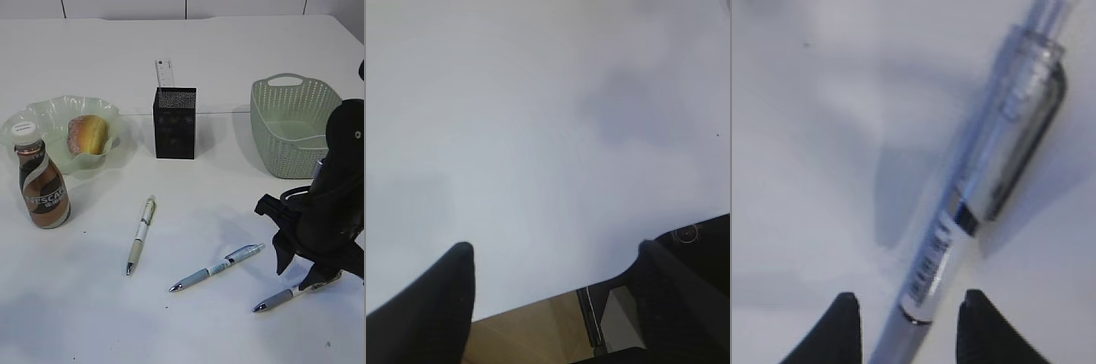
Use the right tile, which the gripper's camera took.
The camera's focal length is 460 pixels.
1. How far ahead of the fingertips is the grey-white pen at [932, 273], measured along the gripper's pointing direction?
11 mm.
